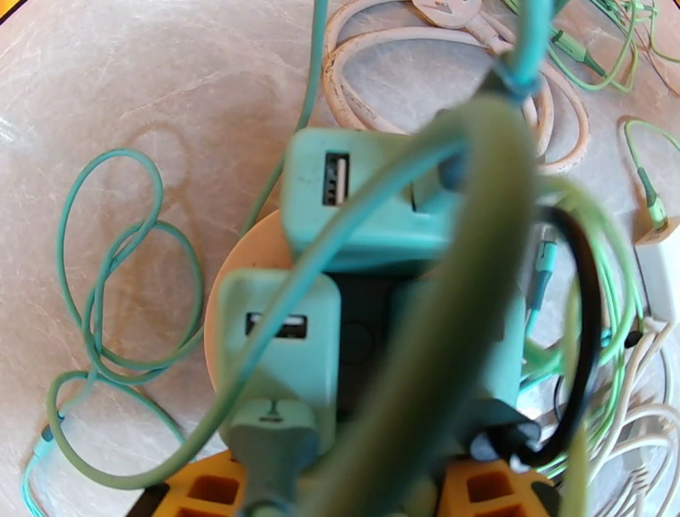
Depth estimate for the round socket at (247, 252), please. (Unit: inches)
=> about 4.2 inches
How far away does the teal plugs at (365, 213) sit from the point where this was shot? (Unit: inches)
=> about 2.7 inches
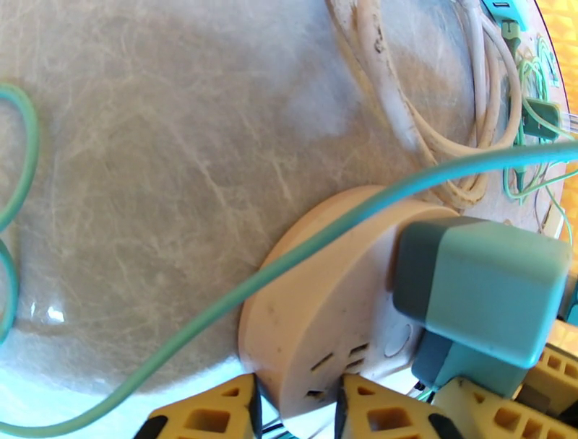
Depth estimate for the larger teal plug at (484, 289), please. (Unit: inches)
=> about 2.2 inches
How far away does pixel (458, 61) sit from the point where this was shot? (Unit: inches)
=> about 4.3 inches
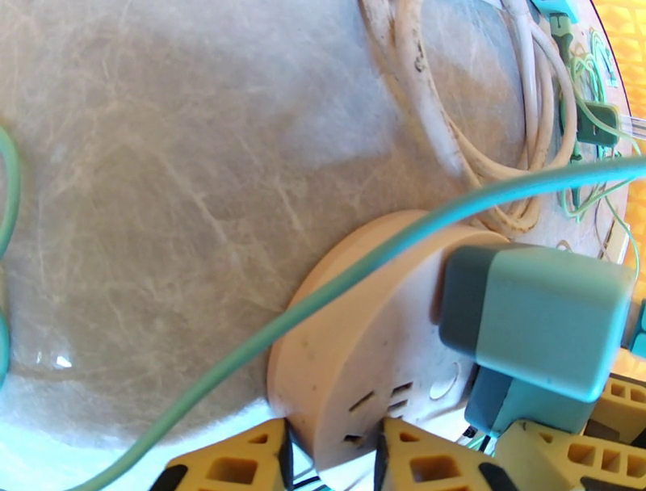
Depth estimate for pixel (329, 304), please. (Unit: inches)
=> about 3.2 inches
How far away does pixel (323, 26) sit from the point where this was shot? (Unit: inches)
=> about 2.8 inches
